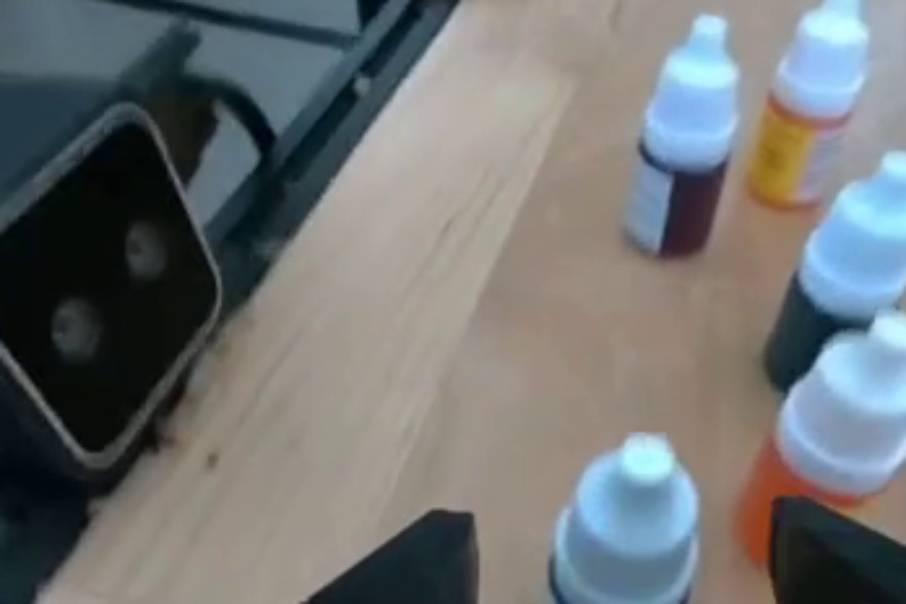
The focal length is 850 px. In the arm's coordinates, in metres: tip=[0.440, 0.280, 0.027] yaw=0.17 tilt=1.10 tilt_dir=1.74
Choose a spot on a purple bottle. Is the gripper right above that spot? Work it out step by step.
Purple bottle: at (618, 571)
Where the gripper would land: (626, 527)
Offset right in the picture ≈ -0.002 m
Offset up in the picture ≈ -0.012 m
Picture right, in the arm's axes = (cos(yaw), sin(yaw)) = (cos(0.17), sin(0.17)) = (0.986, 0.169)
Picture up, in the arm's axes = (-sin(yaw), cos(yaw)) = (-0.169, 0.986)
Move = offset right × picture right + offset up × picture up = -0.002 × (0.986, 0.169) + (-0.012) × (-0.169, 0.986) = (0.000, -0.012) m
Goal = tip + move = (0.440, 0.280) + (0.000, -0.012) = (0.440, 0.268) m
Distance to move = √(0.000² + (-0.012)²) = 0.012 m
Lined up (within 0.02 m)? 0.012 < 0.02, so yes
